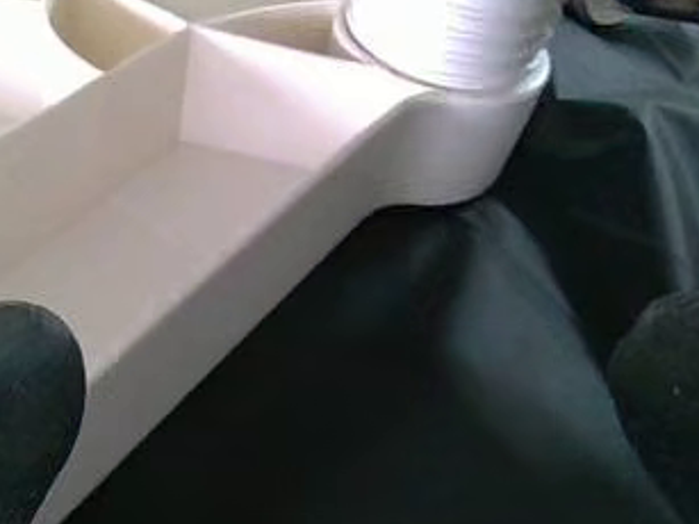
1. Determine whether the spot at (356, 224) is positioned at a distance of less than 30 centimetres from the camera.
Yes.
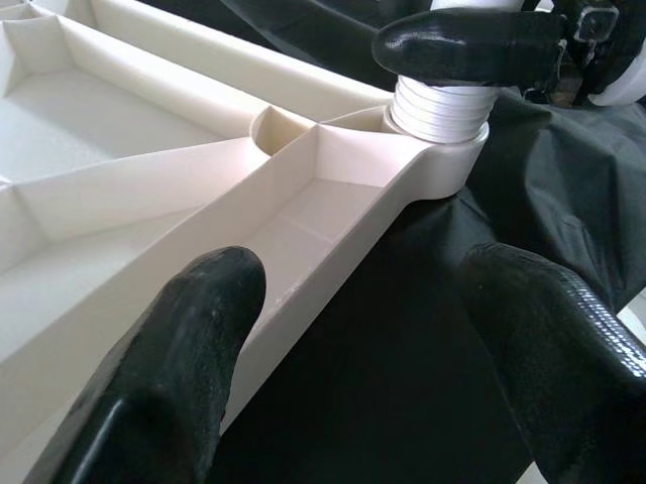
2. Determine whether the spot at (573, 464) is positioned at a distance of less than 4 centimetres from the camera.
No.
